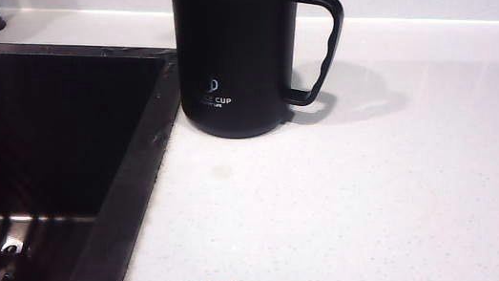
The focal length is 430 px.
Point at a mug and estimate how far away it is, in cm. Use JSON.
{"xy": [234, 44], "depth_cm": 26.6}
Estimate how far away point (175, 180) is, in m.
0.273
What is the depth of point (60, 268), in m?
0.454
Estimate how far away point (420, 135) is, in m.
0.323
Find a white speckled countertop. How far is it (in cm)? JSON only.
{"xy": [384, 193], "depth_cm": 26.8}
